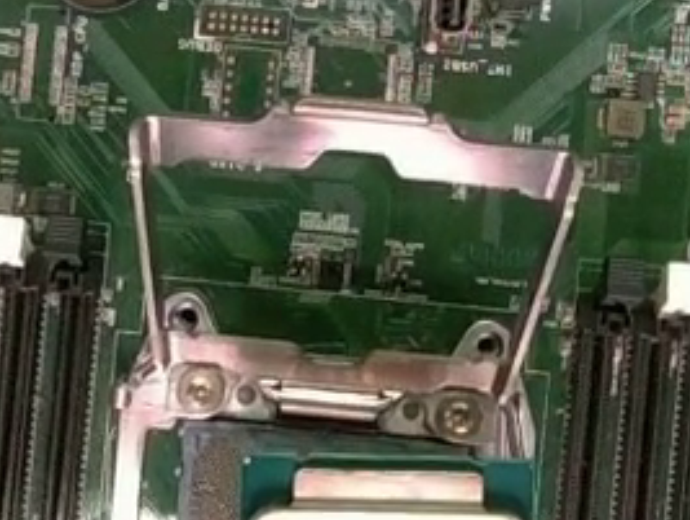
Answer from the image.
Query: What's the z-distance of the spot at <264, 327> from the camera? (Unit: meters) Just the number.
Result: 0.192
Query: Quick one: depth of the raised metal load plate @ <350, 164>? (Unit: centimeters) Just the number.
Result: 18.8
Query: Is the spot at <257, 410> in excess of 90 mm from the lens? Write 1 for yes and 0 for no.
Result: 1
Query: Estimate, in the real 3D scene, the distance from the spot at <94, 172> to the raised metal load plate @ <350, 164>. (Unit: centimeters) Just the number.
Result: 4.8
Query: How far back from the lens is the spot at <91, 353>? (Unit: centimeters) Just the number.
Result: 18.9
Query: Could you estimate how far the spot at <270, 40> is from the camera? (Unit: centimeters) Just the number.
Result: 19.1
